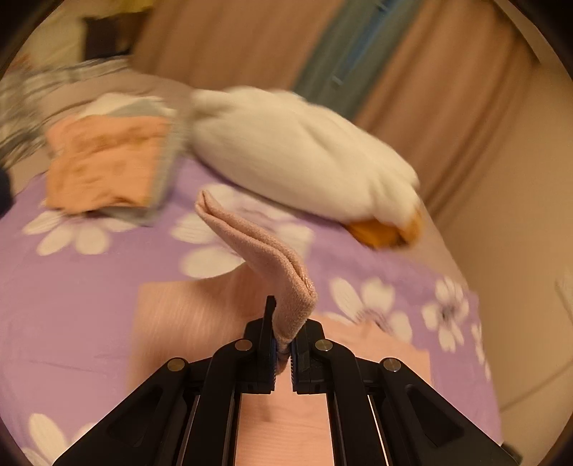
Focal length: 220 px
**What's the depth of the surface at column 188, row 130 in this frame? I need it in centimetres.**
39

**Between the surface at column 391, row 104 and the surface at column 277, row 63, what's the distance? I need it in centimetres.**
61

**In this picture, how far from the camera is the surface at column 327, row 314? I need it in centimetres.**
39

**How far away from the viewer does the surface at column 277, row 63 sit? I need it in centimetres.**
80

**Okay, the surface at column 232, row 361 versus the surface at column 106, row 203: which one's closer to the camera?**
surface at column 232, row 361

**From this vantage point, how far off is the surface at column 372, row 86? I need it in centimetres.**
82

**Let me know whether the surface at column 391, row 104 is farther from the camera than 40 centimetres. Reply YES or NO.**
YES

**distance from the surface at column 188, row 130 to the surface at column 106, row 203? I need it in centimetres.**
23

